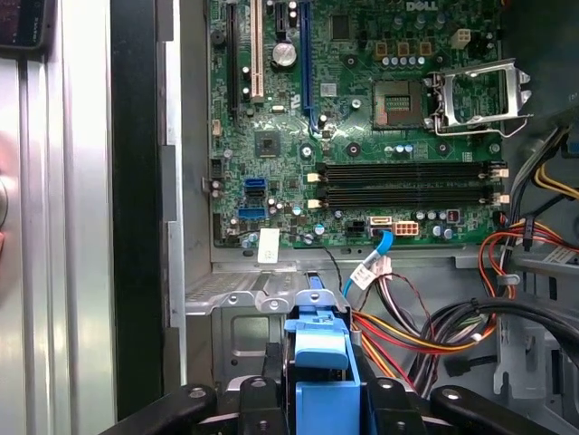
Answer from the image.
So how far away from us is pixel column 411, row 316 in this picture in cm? 28.6 cm
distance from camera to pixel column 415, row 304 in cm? 30.9 cm
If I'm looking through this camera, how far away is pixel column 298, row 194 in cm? 30.1 cm
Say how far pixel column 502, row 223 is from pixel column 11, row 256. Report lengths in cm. 42.9 cm
